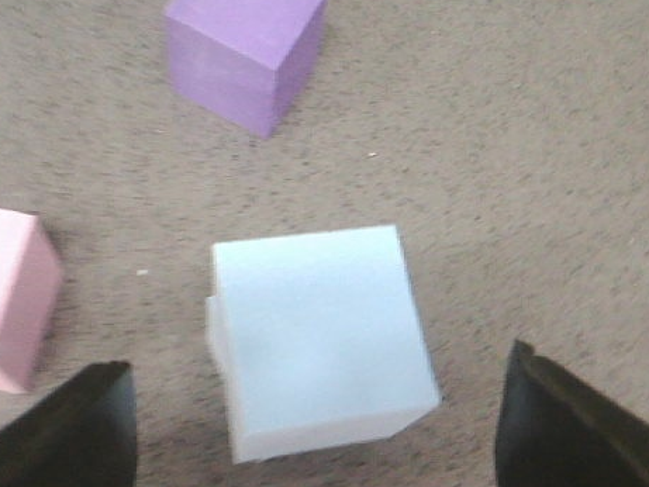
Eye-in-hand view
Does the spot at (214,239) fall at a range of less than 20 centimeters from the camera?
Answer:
no
